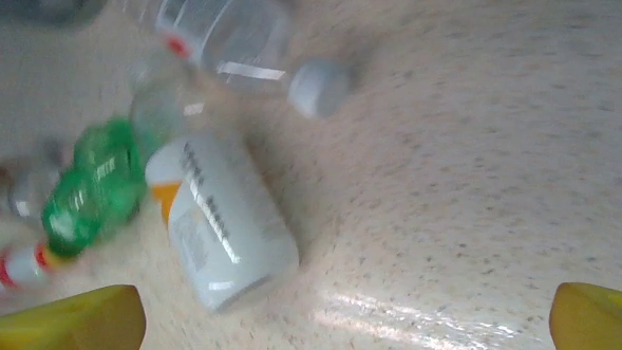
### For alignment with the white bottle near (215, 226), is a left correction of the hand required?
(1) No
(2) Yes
2

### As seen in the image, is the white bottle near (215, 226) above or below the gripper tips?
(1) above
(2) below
1

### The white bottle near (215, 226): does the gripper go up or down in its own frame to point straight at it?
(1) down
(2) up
1

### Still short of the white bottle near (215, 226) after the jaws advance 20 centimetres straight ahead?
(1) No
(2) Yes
1

